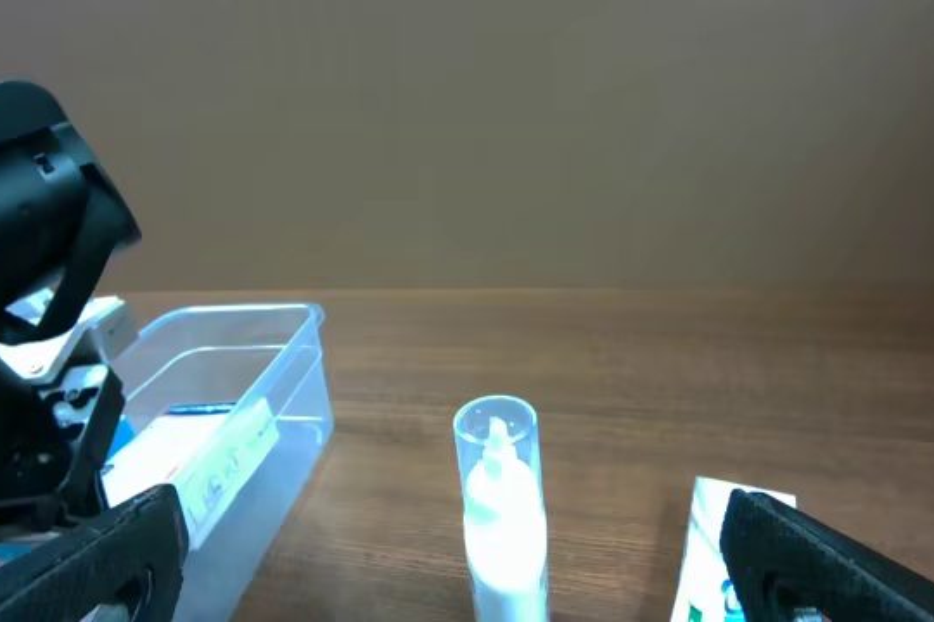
**Moving forward 200 millimeters along where it's aimed, does the hand stay short of the bottle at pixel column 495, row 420? Yes or no?**
no

**What lateral offset separates the bottle from the gripper's fingertips? In millimeters, please.**
8 to the right

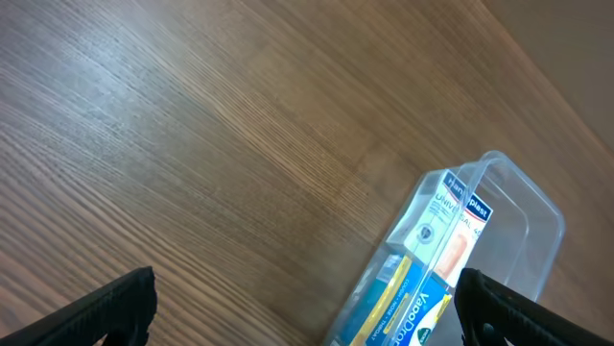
**Moving forward 300 millimeters along where it's aimed, does the hand stay short of the container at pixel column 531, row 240? Yes or no?**
no

**What lateral offset separates the container from the gripper's fingertips? In millimeters, please.**
249 to the right

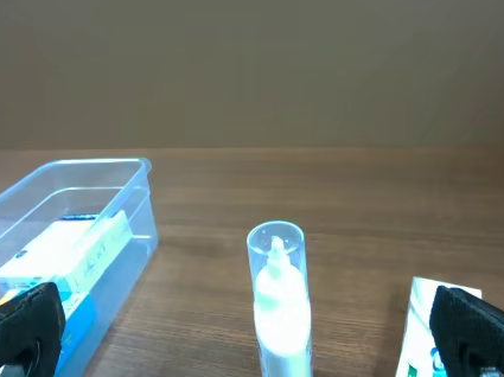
**Moving forward 70 millimeters along where it's aimed, does the hand stay short of the bottle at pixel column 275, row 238? Yes or no?**
yes

**What lateral offset separates the bottle from the gripper's fingertips? In millimeters, please.**
9 to the right

